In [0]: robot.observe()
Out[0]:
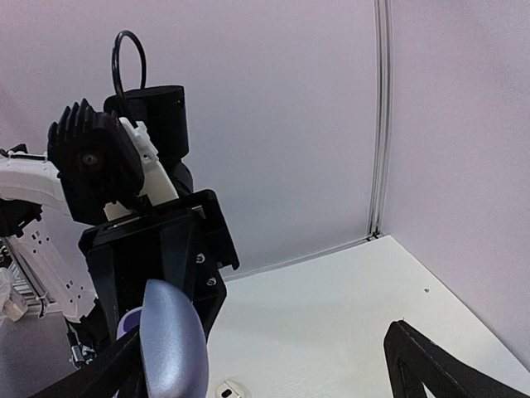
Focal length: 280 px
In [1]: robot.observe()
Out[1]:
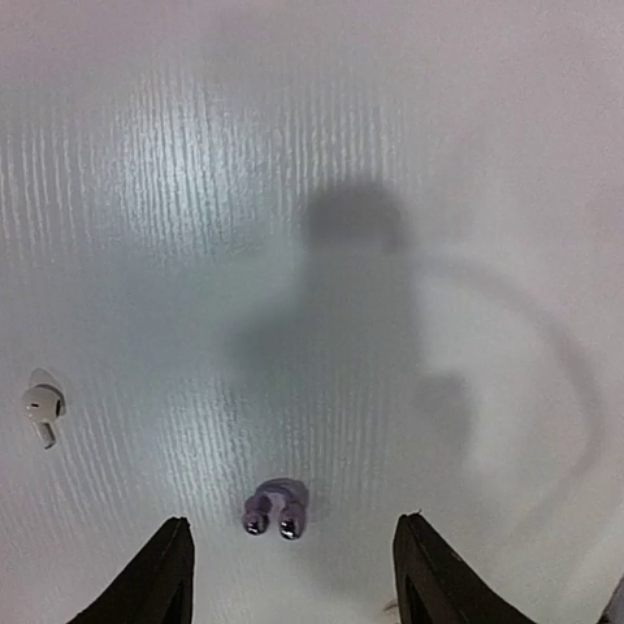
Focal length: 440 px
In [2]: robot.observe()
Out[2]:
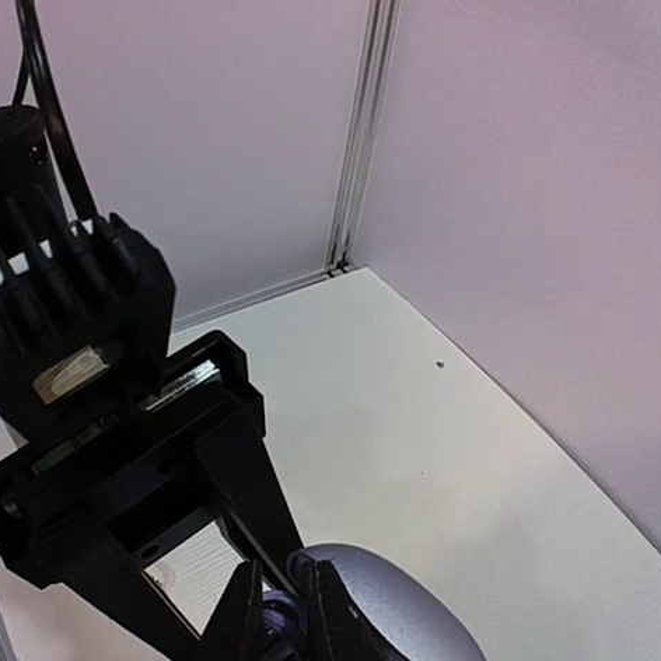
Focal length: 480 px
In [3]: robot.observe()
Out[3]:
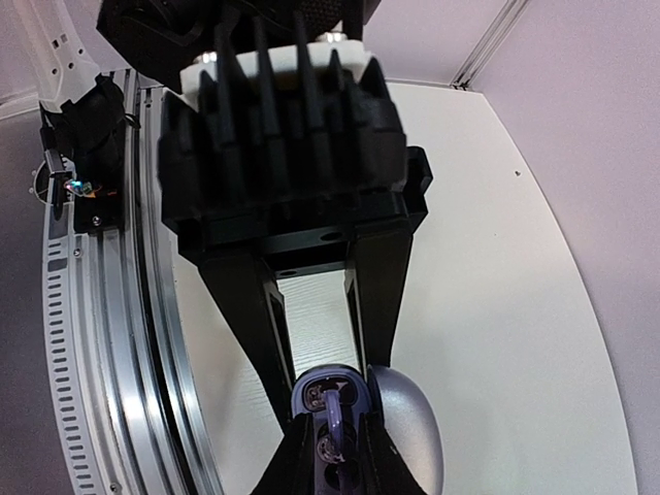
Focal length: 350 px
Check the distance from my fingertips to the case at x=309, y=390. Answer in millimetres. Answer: ~20 millimeters
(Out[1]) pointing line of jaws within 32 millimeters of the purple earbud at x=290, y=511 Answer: no
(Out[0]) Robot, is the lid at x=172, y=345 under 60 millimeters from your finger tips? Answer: yes
